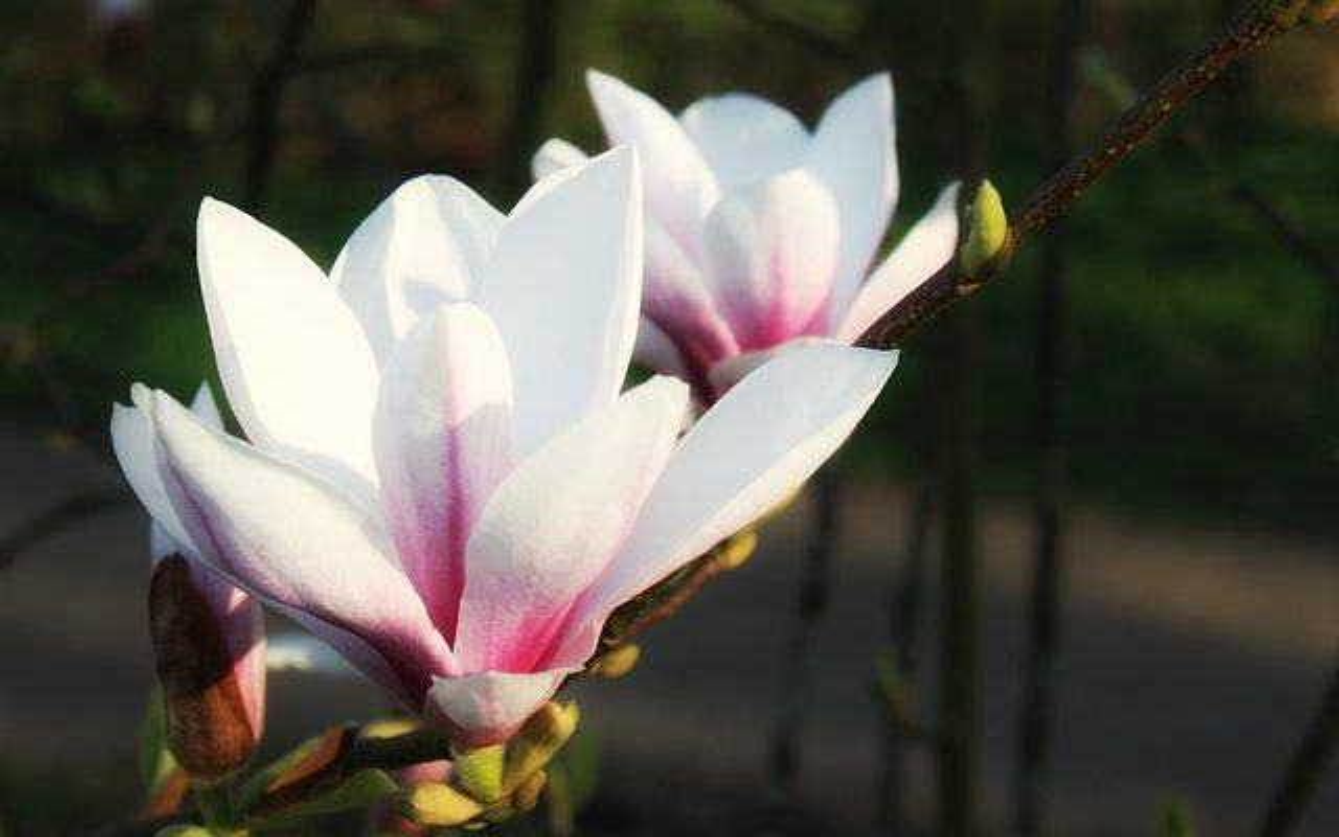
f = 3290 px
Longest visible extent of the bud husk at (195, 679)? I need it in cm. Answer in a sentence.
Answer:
It's 3.9 centimeters long.
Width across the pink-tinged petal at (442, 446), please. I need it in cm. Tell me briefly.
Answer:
Probably around 2.1 centimeters.
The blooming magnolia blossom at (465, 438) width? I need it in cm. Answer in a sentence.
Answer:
I'd say 11.4 centimeters.
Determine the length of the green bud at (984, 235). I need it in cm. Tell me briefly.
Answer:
close to 1.7 centimeters
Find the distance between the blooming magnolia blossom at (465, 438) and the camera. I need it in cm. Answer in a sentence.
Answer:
It's 51.5 centimeters away.
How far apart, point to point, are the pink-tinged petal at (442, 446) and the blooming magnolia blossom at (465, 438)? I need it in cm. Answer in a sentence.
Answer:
That's roughly 0.4 centimeters.
